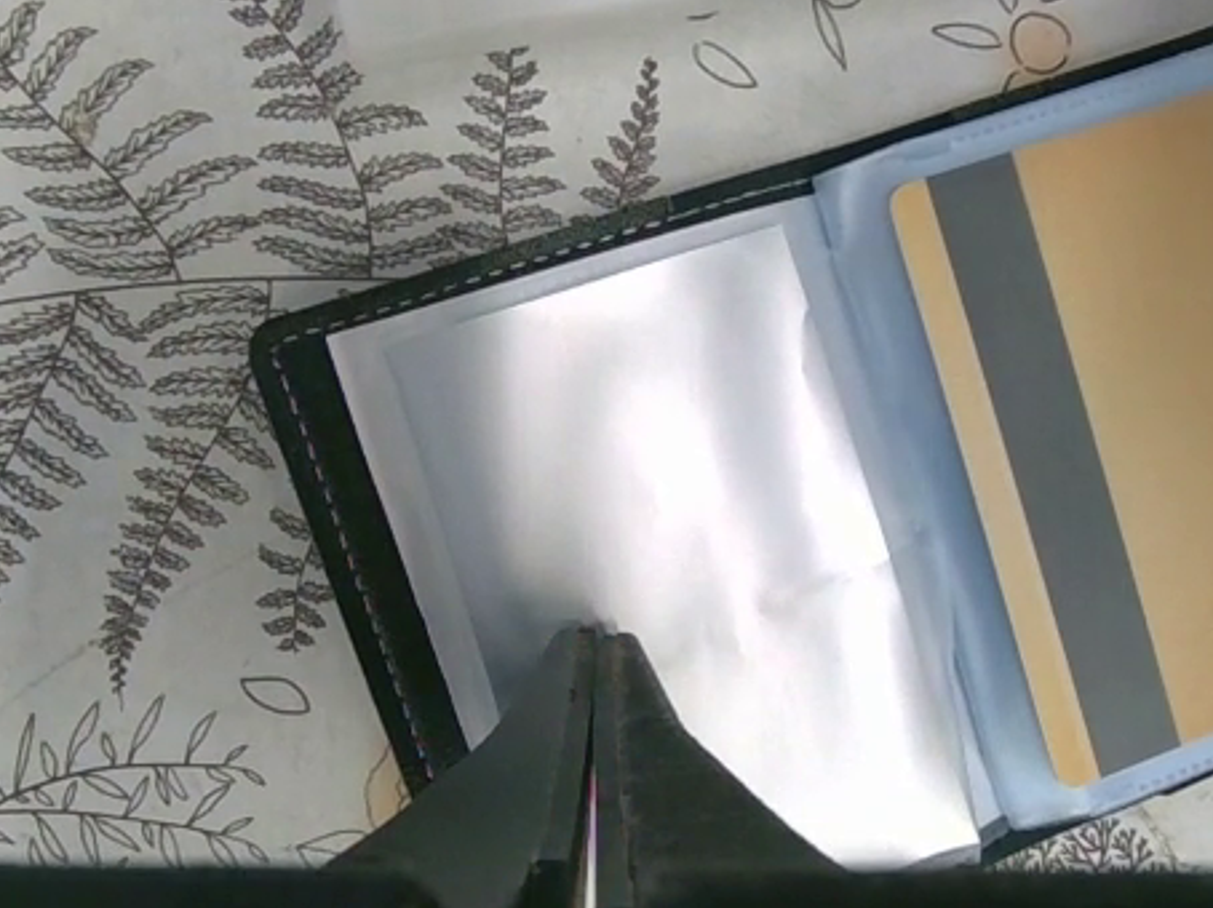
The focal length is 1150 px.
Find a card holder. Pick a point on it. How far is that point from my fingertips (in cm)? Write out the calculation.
Where the fingertips would meet: pixel (598, 659), depth ≈ 14.9 cm
Card holder: pixel (928, 420), depth ≈ 15.3 cm
Forward = object depth - fingertip depth = 15.3 - 14.9 = 0.4 cm
Right of the fingertips ≈ 4.4 cm
Down from the fingertips ≈ -3.1 cm
Straight-line distance = sqrt(forward^2 + right^2 + down^2) = sqrt(0.4^2 + 4.4^2 + (-3.1)^2) = 5.4 cm
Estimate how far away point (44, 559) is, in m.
0.147
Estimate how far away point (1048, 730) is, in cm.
15.6
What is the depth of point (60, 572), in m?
0.147
